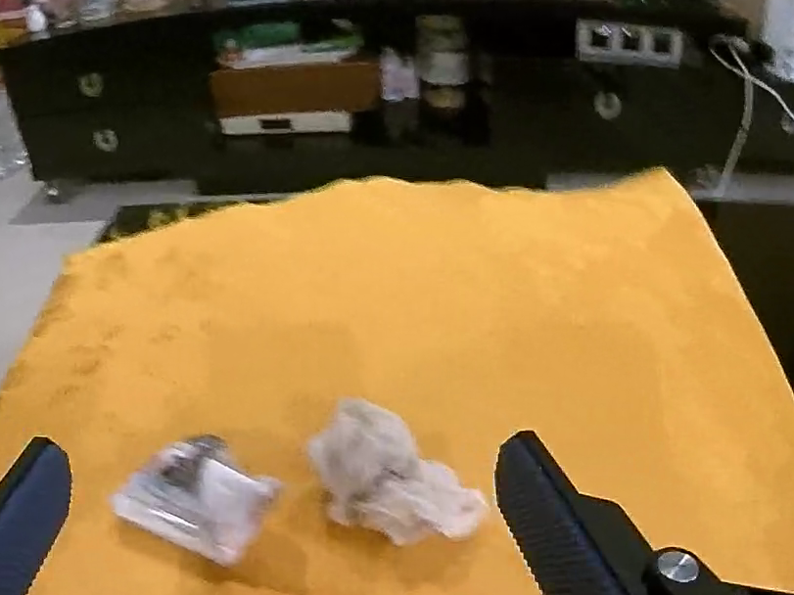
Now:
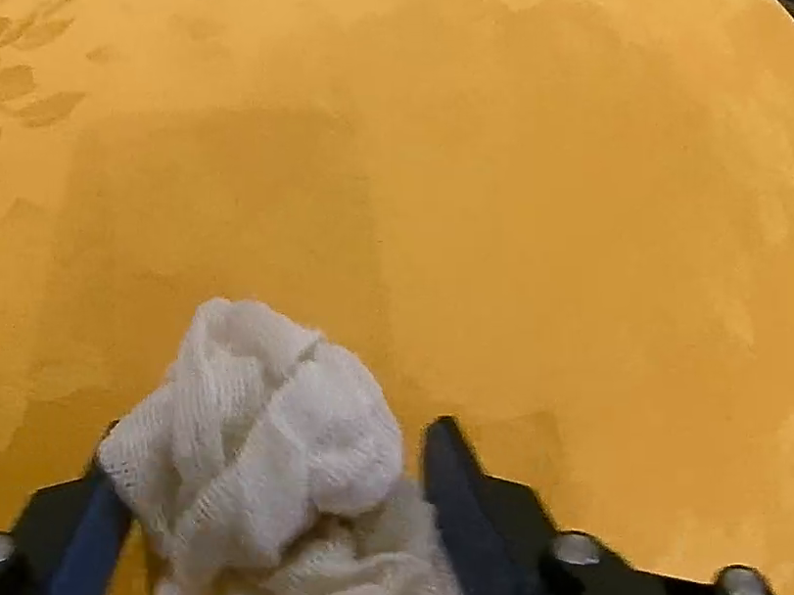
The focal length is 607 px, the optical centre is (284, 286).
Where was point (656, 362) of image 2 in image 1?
[543, 428]
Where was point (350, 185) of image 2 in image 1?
[405, 357]
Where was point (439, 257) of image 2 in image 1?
[443, 387]
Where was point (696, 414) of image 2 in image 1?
[562, 449]
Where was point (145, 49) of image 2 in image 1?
[298, 281]
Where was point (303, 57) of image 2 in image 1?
[383, 290]
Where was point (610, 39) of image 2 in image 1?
[556, 265]
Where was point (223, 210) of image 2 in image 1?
[347, 368]
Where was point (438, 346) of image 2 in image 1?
[440, 422]
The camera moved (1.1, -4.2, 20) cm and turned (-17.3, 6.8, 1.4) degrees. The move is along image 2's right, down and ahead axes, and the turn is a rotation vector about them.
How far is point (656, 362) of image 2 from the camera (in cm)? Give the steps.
In image 1: (543, 428)
Lens distortion: too large to triangulate
Estimated depth: about 13.4 cm
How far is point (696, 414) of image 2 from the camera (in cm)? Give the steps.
In image 1: (562, 449)
Lens distortion: too large to triangulate
Estimated depth: about 12.4 cm
